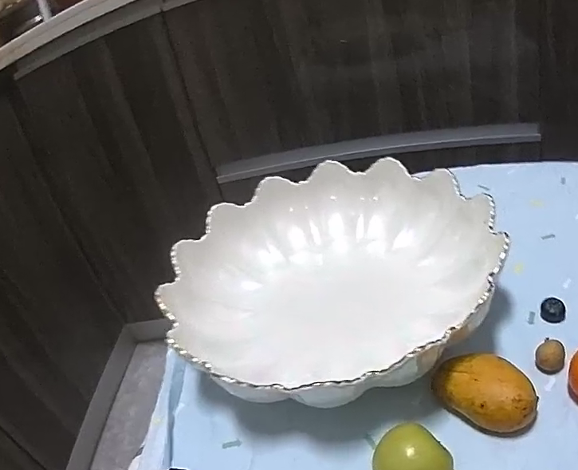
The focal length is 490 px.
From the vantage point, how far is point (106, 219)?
3.310 feet

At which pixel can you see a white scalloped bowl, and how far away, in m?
(328,296), 0.436 m

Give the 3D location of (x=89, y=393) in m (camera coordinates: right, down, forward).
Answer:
(-0.465, 0.327, 1.006)

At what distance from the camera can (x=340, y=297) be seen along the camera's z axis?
1.410 ft

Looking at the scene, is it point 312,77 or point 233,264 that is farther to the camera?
point 312,77

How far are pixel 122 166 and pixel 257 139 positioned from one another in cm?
28.1

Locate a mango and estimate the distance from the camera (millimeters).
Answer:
(485, 393), 277 millimeters

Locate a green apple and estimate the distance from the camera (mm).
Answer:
(411, 464), 243 mm

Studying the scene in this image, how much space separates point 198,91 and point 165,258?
0.39 m

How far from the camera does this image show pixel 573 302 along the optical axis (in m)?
0.35

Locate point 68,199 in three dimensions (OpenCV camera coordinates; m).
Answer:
(-0.478, -0.095, 0.988)

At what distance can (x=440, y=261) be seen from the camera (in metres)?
0.42

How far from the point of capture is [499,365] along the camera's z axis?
0.950 feet

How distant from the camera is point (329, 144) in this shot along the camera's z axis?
33.58 inches

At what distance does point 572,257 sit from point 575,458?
212 millimetres

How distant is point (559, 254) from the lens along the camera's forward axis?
1.335 feet

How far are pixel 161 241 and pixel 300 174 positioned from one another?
0.34m

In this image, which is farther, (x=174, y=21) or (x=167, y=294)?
(x=174, y=21)

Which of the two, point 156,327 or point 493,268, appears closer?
point 493,268

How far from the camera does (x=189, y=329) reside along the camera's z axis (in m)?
0.38
